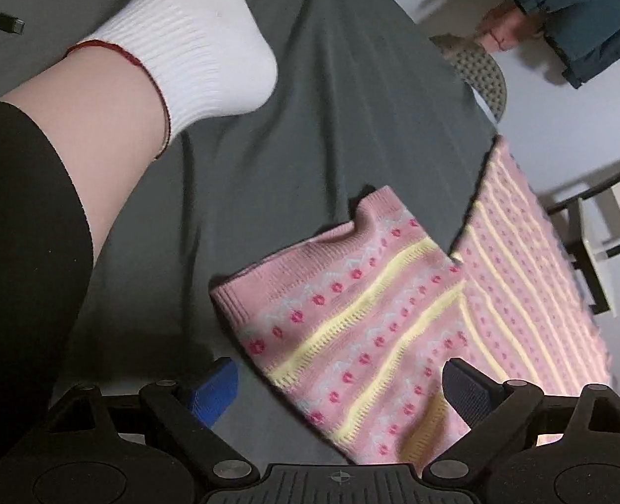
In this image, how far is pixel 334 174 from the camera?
206mm

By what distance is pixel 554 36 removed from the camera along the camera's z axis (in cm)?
82.8

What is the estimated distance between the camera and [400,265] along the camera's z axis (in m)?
0.208

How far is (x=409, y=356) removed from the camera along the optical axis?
7.35 inches

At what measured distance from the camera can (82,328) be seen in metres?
0.104

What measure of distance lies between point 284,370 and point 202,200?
7.6 centimetres

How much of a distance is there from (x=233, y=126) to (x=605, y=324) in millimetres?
2240

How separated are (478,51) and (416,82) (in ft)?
4.333

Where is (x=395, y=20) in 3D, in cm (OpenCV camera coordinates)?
(9.7, -28.3, 37.8)

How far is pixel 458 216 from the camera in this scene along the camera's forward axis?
282 mm

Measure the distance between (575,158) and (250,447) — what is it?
69.97 inches

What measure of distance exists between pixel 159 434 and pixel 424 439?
0.146 m

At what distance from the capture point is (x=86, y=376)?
0.100 meters

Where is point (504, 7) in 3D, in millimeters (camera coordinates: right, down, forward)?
(671, -902, 980)

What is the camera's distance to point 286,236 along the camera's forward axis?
0.560 ft

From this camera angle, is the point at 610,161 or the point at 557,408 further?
the point at 610,161

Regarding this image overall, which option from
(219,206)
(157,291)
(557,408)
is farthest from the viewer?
(219,206)

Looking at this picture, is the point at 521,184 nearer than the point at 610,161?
Yes

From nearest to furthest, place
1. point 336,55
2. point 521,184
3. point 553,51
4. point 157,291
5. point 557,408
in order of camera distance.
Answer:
point 557,408 → point 157,291 → point 336,55 → point 521,184 → point 553,51

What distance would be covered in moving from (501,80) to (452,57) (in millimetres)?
237

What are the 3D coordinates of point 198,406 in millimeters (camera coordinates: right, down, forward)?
(-34, 45, 99)

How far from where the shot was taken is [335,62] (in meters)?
0.253

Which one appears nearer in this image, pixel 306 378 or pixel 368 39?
pixel 306 378
